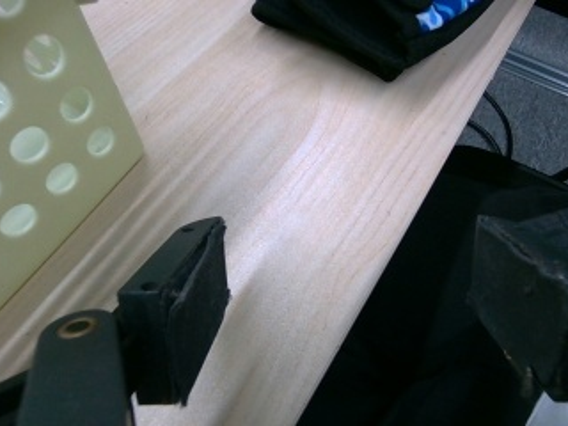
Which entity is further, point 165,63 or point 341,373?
point 341,373

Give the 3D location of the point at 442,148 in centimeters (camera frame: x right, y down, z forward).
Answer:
(6.1, -2.5, 14.3)

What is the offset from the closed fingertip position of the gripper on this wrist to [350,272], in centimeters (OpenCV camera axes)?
(0.1, 1.1, 0.9)

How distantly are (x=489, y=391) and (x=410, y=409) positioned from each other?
1.64 inches

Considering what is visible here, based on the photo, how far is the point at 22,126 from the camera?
0.094m

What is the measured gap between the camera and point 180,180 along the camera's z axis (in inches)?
5.45

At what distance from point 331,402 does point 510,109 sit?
1.100m

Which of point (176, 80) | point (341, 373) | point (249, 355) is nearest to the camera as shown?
point (249, 355)

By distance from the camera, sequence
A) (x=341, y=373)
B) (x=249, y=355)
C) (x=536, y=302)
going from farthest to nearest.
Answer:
(x=341, y=373) → (x=249, y=355) → (x=536, y=302)

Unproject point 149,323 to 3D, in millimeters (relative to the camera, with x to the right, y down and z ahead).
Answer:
(-22, 18, 65)

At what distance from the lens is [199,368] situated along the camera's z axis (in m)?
0.078

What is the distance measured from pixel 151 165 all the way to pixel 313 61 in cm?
8.0

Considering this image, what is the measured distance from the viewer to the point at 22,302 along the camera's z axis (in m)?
0.120

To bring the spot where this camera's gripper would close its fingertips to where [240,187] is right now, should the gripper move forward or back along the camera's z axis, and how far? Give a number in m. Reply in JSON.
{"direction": "forward", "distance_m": 0.025}

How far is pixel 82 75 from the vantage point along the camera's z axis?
4.00 inches

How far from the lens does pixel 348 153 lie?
14.3cm

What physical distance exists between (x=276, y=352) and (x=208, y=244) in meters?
0.046

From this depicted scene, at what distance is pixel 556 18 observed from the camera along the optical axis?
119.2cm

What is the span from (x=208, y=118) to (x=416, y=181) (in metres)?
0.082

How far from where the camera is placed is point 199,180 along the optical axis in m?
0.138

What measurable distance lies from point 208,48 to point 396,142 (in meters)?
0.091

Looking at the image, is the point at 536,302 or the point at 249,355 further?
the point at 249,355

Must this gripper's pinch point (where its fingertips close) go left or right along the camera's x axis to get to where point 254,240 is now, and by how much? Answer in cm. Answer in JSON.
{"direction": "left", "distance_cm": 2.9}

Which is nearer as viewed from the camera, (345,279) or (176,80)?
(345,279)

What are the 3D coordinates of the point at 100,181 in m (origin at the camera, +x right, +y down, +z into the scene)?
(-0.058, -0.010, 0.127)

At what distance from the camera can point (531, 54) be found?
111.3 cm

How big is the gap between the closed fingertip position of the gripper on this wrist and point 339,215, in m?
0.020
